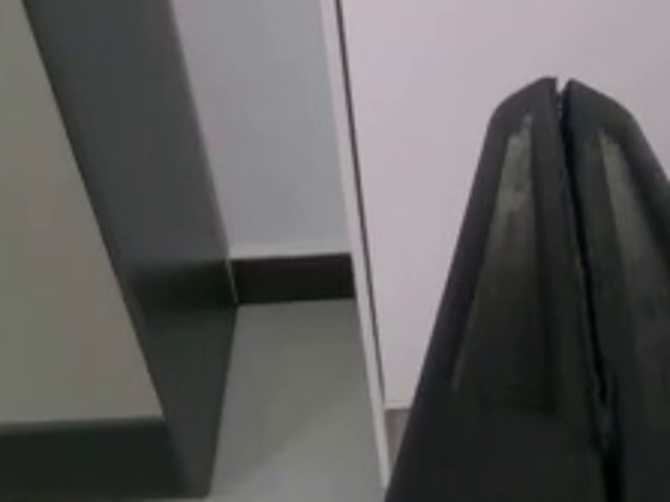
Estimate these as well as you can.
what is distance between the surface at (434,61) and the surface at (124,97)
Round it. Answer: Looks like 27 centimetres.
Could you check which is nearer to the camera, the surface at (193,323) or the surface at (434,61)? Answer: The surface at (434,61), by the look of it.
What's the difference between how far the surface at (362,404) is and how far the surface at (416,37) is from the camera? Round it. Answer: Roughly 45 centimetres farther from the camera.
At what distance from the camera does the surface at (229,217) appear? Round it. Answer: Maybe 110 centimetres.
